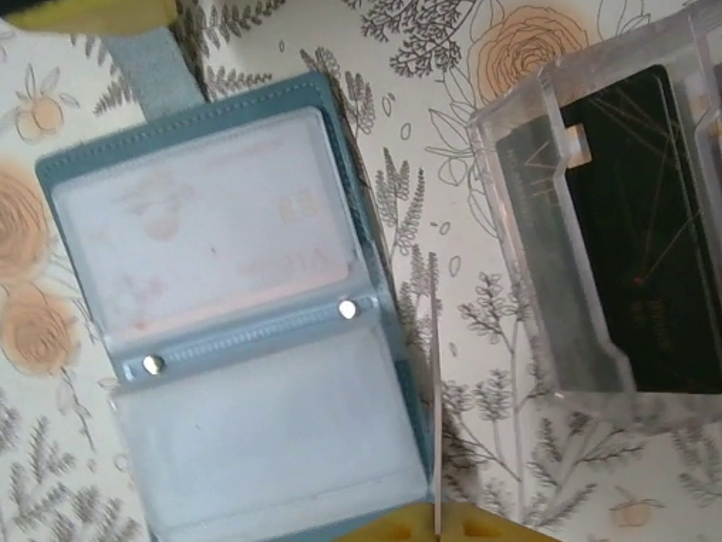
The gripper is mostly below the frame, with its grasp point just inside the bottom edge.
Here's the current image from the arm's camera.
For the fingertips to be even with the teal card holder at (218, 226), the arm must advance 109 mm.
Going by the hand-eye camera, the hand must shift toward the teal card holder up.
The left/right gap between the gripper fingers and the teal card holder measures 70 mm left.
